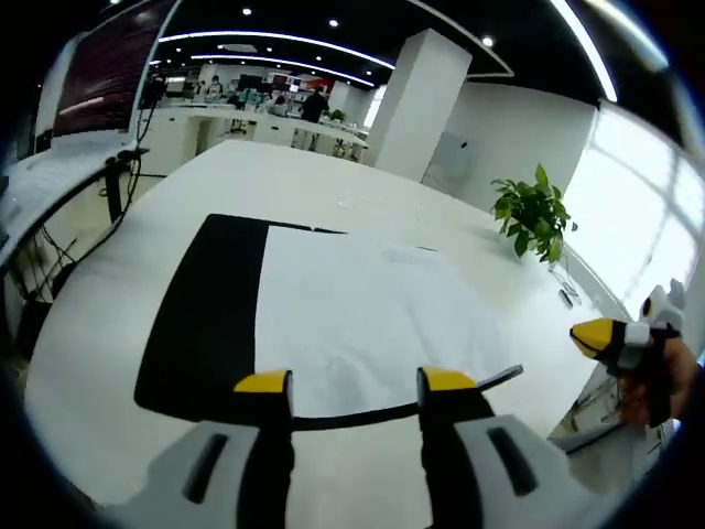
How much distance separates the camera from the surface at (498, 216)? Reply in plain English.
I'd estimate 0.862 metres.
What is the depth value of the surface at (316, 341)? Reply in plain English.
It's 0.221 metres away.
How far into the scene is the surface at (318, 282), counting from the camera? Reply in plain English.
The surface at (318, 282) sits about 0.291 metres away.
